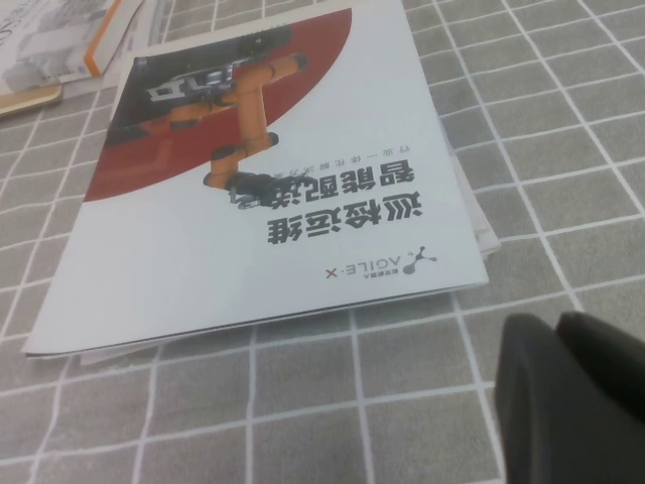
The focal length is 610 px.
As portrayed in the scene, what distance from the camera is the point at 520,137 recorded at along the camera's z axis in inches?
13.46

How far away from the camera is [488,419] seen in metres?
0.232

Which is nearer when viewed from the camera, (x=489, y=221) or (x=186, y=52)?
(x=489, y=221)

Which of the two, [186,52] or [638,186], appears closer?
[638,186]

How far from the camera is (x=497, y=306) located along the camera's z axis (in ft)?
0.874

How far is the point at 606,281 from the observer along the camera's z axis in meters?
0.264

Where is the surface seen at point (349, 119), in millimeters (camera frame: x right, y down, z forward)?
(20, -75, 354)

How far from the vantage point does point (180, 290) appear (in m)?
0.289

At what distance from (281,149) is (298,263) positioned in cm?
9.1

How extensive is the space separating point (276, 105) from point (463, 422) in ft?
0.756

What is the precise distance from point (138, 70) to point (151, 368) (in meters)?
0.274

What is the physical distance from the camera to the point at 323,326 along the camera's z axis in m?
0.278

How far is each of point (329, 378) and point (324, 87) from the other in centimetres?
20.2

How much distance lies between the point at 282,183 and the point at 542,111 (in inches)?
6.21

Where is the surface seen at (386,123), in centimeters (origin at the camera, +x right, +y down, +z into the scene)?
(4.1, -7.1, 34.3)

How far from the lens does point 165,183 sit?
1.150 ft

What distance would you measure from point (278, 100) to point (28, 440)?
0.776 ft

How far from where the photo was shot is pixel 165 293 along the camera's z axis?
0.949ft

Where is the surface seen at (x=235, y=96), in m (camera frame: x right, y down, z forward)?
(-0.052, -0.101, 0.403)

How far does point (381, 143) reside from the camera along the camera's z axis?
1.087 ft
